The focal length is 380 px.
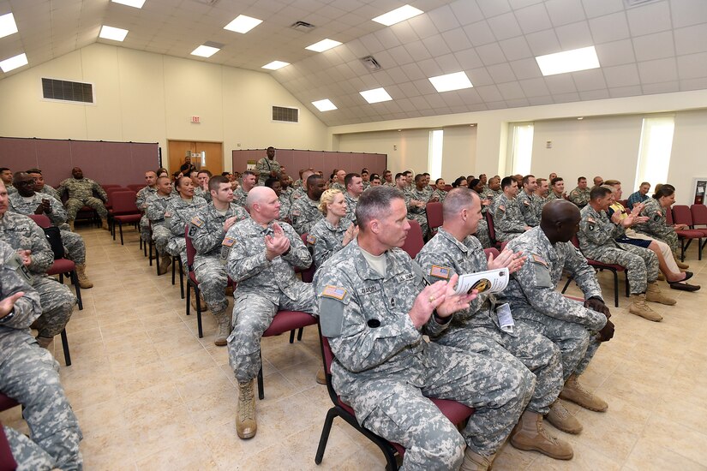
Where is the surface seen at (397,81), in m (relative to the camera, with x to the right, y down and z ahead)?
(1.27, -4.48, 11.00)

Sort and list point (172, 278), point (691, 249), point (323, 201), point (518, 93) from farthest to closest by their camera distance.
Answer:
point (518, 93)
point (691, 249)
point (172, 278)
point (323, 201)

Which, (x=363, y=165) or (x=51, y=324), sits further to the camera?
(x=363, y=165)

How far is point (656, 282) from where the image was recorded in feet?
14.1

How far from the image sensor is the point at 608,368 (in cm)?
284

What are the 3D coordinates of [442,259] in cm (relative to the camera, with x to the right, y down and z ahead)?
(48, 13, 204)

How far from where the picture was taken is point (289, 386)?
8.46 feet

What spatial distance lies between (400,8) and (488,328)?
25.6ft

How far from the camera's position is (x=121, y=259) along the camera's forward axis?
5.68 meters

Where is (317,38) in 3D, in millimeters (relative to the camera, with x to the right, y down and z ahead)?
(-945, -5164, 9906)

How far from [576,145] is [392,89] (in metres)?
5.29

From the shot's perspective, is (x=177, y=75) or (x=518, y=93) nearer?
(x=518, y=93)

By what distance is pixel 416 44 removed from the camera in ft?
30.2

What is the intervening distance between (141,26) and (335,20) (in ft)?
15.1

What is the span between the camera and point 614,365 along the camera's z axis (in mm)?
2895

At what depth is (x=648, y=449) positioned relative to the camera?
2033 millimetres

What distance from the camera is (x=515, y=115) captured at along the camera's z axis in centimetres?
994

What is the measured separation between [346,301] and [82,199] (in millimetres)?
8535

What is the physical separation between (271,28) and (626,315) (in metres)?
9.17

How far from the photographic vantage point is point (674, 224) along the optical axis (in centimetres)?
600

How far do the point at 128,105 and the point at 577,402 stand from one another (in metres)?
12.5

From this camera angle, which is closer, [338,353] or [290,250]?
[338,353]

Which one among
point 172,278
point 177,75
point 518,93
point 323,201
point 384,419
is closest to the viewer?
point 384,419
